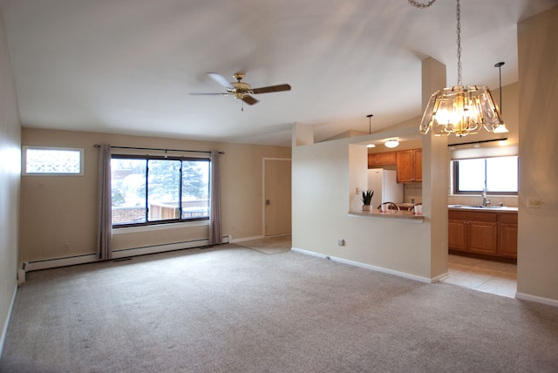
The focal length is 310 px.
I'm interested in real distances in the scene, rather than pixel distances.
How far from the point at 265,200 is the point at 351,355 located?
18.7 feet

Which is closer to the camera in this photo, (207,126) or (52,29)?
(52,29)

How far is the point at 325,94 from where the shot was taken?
16.3ft

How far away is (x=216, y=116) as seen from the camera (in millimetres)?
5441

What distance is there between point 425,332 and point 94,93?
4.75 m

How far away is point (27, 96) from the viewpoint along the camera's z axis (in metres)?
3.94

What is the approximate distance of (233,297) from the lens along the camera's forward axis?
12.2 feet

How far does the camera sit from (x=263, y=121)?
235 inches

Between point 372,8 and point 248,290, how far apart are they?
346cm

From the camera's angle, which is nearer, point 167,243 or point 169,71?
point 169,71

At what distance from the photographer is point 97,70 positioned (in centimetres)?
352

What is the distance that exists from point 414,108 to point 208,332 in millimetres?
5608

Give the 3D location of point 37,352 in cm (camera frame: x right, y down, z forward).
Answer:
(-199, 137, 253)

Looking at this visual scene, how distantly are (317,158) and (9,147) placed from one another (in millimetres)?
4410

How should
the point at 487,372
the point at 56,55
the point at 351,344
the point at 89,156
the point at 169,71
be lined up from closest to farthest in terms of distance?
the point at 487,372
the point at 351,344
the point at 56,55
the point at 169,71
the point at 89,156

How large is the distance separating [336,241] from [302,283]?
1.48 m

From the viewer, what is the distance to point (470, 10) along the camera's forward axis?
10.3 ft

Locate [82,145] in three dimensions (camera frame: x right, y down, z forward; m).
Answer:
(-3.52, -0.74, 5.51)

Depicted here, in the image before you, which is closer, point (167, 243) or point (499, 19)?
point (499, 19)

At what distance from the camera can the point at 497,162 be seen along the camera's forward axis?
5.91 m

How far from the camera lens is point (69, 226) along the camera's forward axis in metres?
5.39

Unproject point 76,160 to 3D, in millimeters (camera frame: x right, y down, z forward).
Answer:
(-3610, -458, 5480)

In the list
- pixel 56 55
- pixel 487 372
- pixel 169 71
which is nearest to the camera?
pixel 487 372
